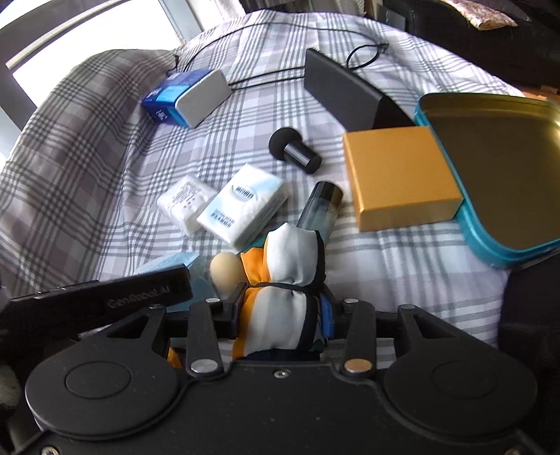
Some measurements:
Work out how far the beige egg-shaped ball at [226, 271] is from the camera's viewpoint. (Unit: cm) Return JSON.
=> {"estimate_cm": 19.8}
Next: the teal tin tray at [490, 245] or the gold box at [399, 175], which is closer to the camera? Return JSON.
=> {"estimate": "teal tin tray"}
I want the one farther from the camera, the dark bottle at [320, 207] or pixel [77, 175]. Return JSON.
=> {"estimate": "pixel [77, 175]"}
